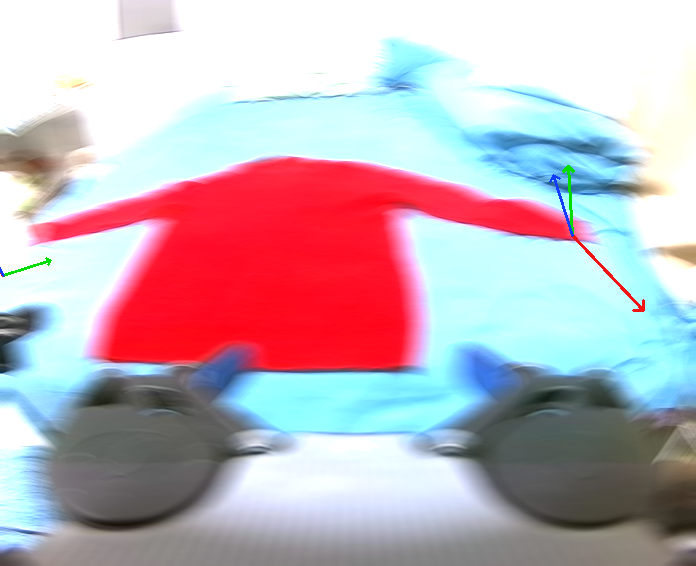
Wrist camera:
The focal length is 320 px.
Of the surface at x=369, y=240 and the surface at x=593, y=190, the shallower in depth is the surface at x=369, y=240.
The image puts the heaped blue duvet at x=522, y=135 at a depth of 67.5 cm.
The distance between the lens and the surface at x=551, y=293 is 43.3 cm.
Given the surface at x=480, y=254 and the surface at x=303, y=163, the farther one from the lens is the surface at x=303, y=163.
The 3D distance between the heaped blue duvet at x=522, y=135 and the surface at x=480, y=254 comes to 42.0 cm.
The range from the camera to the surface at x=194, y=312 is 38.9 cm.
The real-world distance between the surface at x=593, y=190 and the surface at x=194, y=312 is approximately 99.1 cm.
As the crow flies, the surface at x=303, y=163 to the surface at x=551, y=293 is 61.1 cm.
